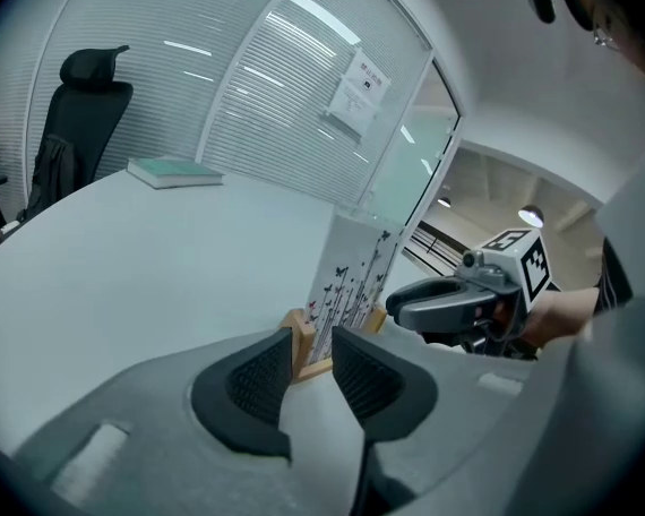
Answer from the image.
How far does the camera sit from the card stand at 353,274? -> Depth: 13.1 cm.
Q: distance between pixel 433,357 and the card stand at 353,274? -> Close to 7.8 cm.
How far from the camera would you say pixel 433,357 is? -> I'd say 6.8 cm.
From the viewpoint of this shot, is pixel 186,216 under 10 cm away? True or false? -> false
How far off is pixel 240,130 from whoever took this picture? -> Looks like 64.5 cm.
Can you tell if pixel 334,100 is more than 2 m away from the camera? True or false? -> false
